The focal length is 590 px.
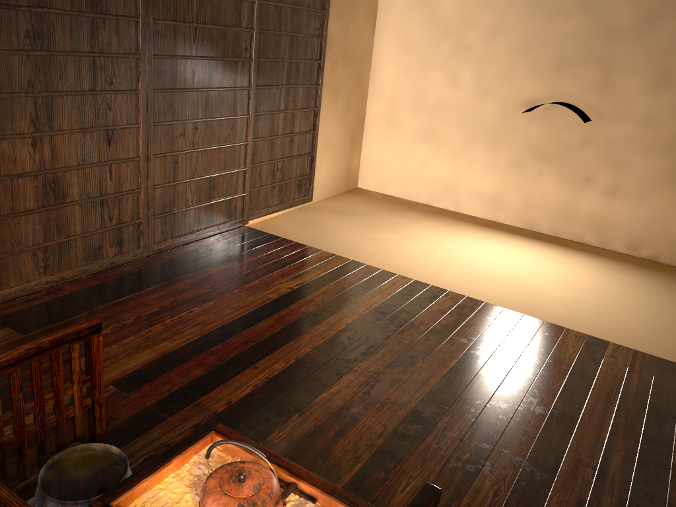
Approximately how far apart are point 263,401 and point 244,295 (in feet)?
3.27

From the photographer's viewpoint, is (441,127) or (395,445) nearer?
(395,445)

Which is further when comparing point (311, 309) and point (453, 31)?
point (453, 31)

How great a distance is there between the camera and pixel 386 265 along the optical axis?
13.3ft

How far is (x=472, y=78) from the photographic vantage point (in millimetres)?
5091

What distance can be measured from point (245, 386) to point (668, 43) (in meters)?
3.92

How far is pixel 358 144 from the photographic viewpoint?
18.9 ft

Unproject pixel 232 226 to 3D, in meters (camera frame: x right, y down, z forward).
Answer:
(-0.78, -0.08, 4.29)

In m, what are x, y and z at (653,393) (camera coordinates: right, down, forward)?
(1.47, 0.73, 2.72)

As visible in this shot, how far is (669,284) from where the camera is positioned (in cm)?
421

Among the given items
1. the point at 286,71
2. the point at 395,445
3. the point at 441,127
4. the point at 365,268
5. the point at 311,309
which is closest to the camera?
the point at 395,445

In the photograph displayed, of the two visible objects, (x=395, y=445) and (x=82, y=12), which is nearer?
(x=395, y=445)

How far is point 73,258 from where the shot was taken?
323cm

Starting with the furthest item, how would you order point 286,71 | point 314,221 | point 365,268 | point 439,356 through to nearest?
point 314,221, point 286,71, point 365,268, point 439,356

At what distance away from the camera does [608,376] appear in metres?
2.83

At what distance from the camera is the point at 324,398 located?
242cm

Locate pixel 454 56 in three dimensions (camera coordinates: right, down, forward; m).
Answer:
(1.02, -1.58, 5.13)

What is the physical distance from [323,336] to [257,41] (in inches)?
86.3

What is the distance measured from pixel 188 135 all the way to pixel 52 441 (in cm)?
217

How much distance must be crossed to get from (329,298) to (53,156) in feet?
5.35

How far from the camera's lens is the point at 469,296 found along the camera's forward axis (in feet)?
11.7

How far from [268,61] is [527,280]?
2406mm

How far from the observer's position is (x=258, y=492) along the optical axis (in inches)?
54.8
